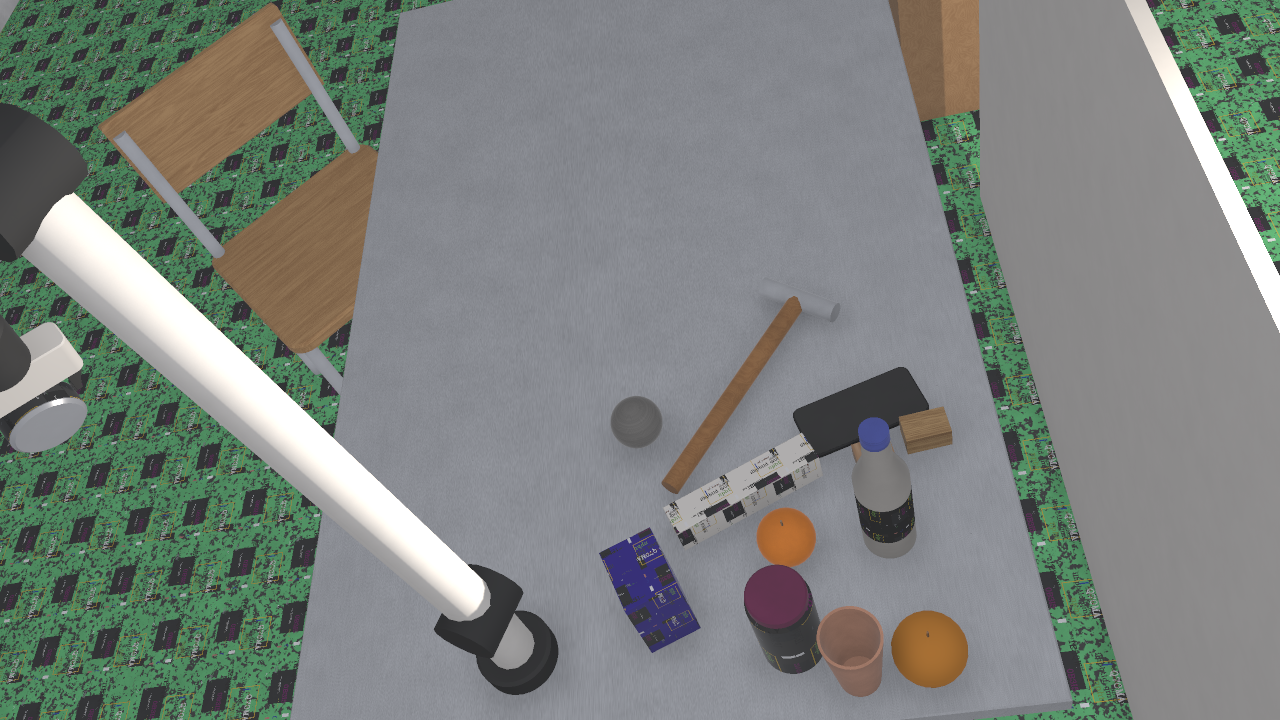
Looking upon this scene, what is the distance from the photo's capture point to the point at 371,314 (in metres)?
1.68

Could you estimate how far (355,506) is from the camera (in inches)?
38.64

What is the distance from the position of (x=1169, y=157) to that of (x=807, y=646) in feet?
2.10

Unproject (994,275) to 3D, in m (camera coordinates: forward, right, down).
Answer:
(2.458, 0.785, -0.187)

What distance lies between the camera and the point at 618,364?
150.8 cm

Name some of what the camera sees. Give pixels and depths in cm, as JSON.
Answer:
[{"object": "phone", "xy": [856, 404], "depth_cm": 137.0}, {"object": "hammer", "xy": [749, 372], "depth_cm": 141.8}]

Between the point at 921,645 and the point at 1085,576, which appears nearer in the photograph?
the point at 921,645

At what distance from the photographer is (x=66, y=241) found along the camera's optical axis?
0.73m

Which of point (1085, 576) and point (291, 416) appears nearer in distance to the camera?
point (291, 416)

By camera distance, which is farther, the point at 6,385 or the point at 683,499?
the point at 683,499

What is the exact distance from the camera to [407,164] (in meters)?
1.86

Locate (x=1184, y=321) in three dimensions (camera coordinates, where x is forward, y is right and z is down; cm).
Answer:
(121.8, 59.7, -4.2)

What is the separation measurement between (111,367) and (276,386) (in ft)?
7.82

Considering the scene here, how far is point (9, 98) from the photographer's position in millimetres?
3928

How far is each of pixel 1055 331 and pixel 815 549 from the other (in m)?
0.91

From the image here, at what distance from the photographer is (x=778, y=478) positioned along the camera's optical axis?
4.250 feet

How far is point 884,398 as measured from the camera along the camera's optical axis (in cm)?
136.5

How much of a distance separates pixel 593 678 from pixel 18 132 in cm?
82.8
